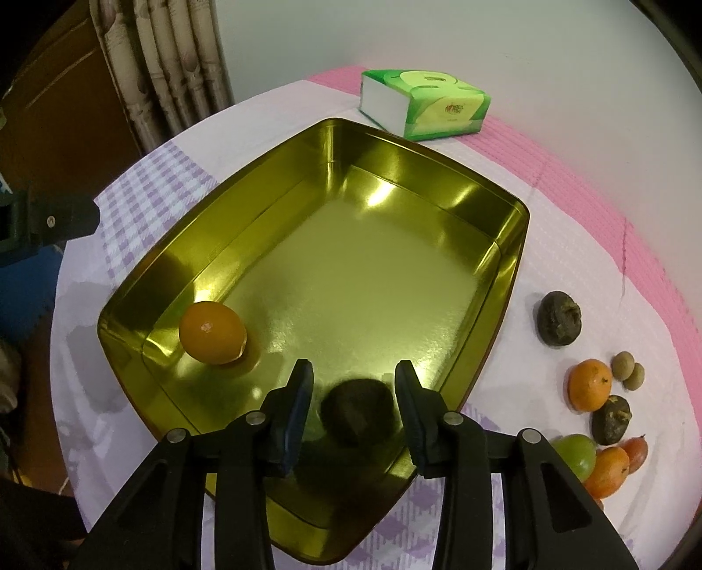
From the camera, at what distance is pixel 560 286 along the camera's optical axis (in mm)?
179

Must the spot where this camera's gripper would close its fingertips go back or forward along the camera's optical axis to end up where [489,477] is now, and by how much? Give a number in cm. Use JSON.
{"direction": "back", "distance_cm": 7.9}

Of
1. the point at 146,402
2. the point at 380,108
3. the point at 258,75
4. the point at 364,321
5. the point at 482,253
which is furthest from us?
the point at 258,75

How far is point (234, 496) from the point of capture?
4.6 cm

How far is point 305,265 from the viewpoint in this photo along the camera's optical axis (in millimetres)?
179

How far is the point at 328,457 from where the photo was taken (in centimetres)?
12.6

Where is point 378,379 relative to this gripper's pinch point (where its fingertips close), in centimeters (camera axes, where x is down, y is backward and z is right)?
(0.9, -1.7, 1.4)

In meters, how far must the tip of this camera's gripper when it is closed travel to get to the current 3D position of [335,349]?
0.028

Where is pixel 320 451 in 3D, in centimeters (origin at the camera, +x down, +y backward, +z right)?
(8.2, -12.7, -1.6)

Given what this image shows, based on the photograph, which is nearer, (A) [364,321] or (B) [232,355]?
(B) [232,355]

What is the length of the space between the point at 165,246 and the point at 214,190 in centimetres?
4.7

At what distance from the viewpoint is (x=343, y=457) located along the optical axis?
0.126 m

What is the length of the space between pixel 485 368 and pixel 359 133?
0.197 metres

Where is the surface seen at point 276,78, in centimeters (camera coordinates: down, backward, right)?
(-64.8, -58.1, -22.2)

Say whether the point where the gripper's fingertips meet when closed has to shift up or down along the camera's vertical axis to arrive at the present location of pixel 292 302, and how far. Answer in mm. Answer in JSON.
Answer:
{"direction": "up", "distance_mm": 34}

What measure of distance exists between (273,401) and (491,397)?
12.8cm

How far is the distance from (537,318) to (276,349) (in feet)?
0.599

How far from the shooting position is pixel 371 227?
0.194 meters

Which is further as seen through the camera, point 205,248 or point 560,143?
point 560,143

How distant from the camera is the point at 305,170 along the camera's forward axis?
0.208 m

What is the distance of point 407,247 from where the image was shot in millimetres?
187

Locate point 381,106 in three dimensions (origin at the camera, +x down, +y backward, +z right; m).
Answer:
(-0.216, -0.249, 0.034)

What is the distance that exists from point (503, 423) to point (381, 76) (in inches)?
13.43

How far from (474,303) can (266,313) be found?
5.36 inches

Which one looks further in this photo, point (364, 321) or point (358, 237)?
point (358, 237)

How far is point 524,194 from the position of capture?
229 mm

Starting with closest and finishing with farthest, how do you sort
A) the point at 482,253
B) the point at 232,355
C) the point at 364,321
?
the point at 232,355, the point at 364,321, the point at 482,253
